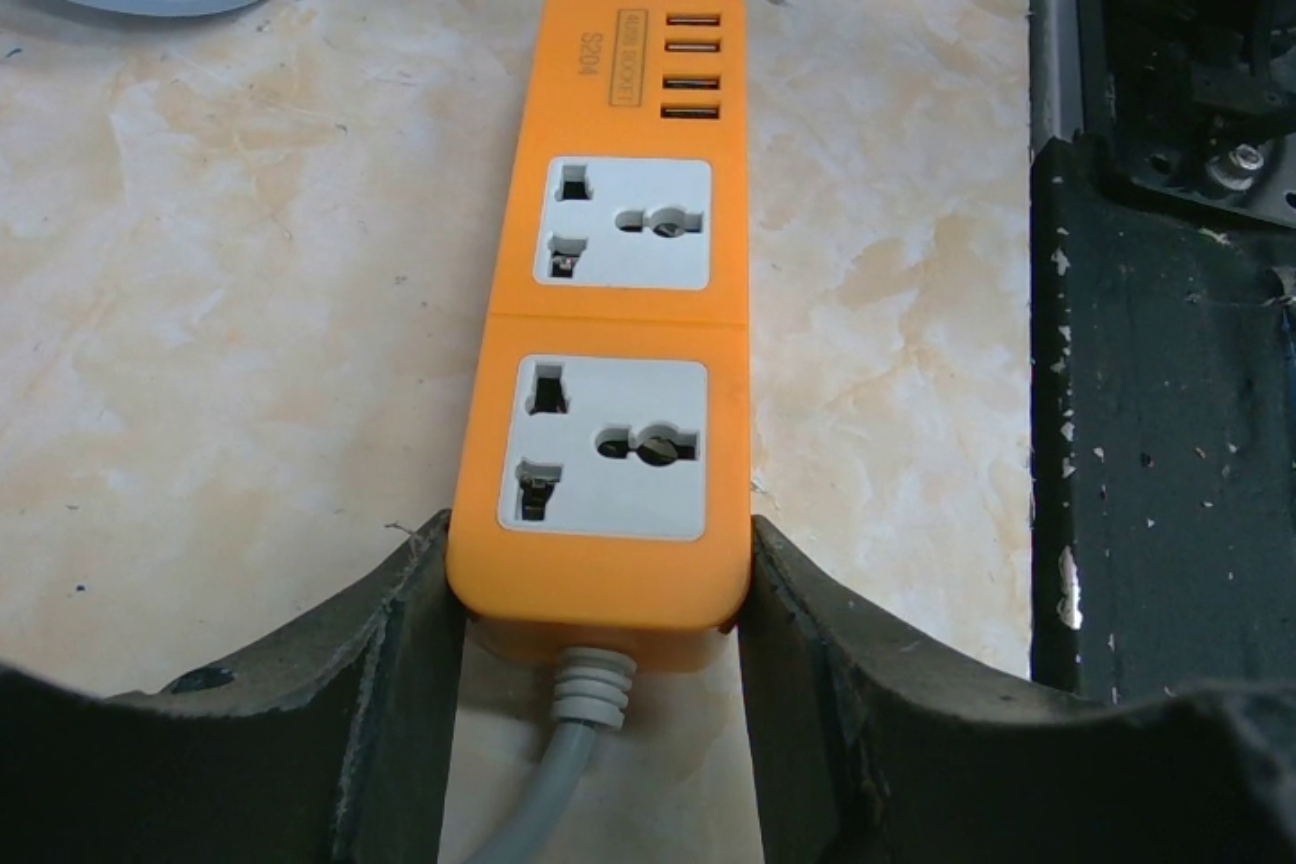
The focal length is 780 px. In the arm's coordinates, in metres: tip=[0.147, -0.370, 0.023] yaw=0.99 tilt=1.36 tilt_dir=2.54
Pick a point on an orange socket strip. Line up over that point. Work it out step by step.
Orange socket strip: pixel (618, 278)
Where the gripper would land: (601, 533)
Error right in the image: about 0.001 m
Error up in the image: about 0.042 m
Image right, in the arm's axes = (cos(yaw), sin(yaw)) = (cos(0.99), sin(0.99)) = (0.549, 0.836)
Image up, in the arm's axes = (-sin(yaw), cos(yaw)) = (-0.836, 0.549)
Move = error right * image right + error up * image up = 0.001 * (0.549, 0.836) + 0.042 * (-0.836, 0.549) = (-0.035, 0.024) m
New position = tip + move = (0.147, -0.370) + (-0.035, 0.024) = (0.112, -0.346) m
Distance to move = sqrt((-0.035)^2 + 0.024^2) = 0.042 m
Lined up already (within 0.02 m)? 0.042 >= 0.02, so no
